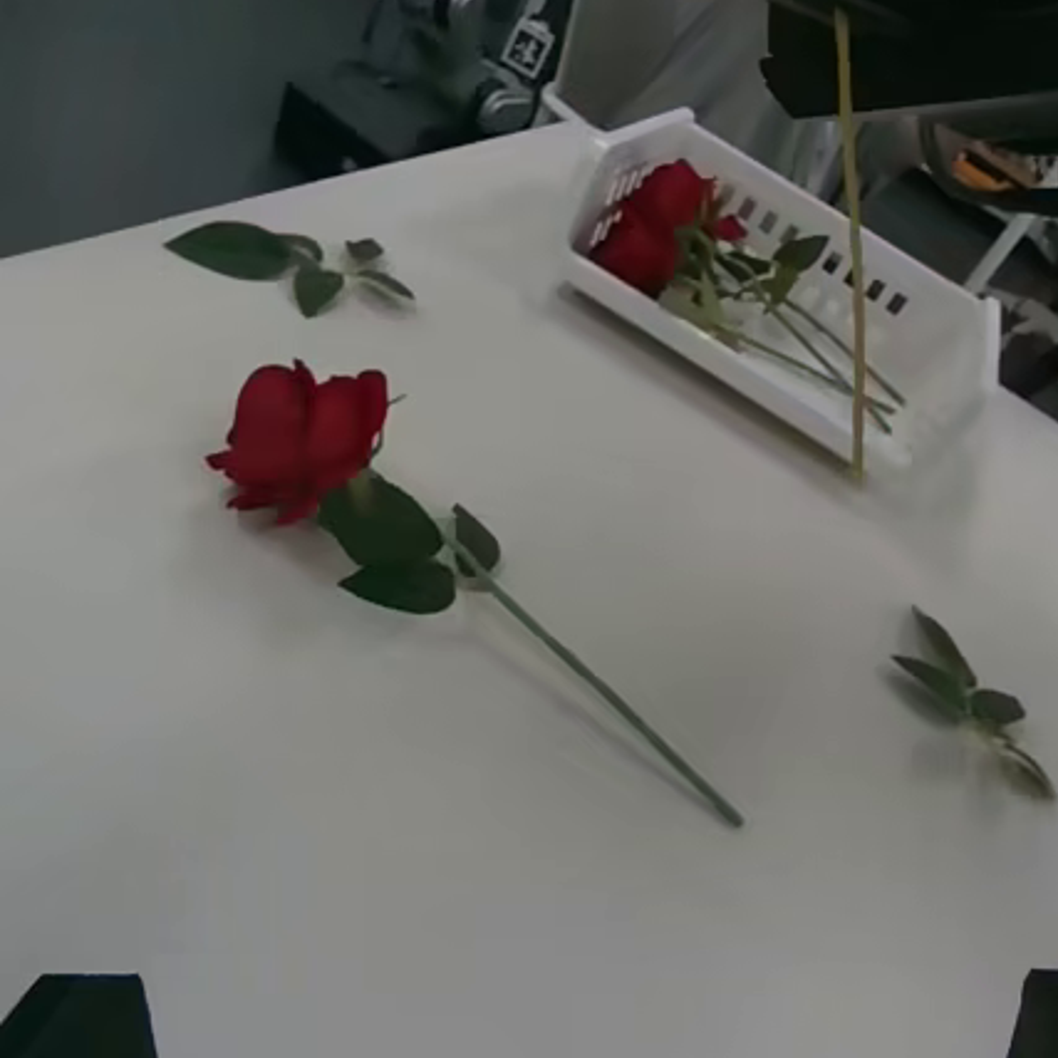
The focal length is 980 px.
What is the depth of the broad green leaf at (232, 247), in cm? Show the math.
Physical size ≈ 6.4 cm
Endpoints: (189, 233), (287, 266)
Size in the image = √((287 − 189)² + (266 − 233)²) = 103 px
Distance = focal length × physical size / size in the image = 980 × 6.4 / 103 = 60.9 cm
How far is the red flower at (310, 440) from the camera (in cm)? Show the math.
Physical size ≈ 6.1 cm
Endpoints: (236, 416), (368, 460)
Size in the image = √((368 − 236)² + (460 − 416)²) = 139 px
Distance = focal length × physical size / size in the image = 980 × 6.1 / 139 = 43.0 cm
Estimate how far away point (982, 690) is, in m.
0.637
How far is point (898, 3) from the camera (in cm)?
24.2
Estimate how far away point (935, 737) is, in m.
0.586
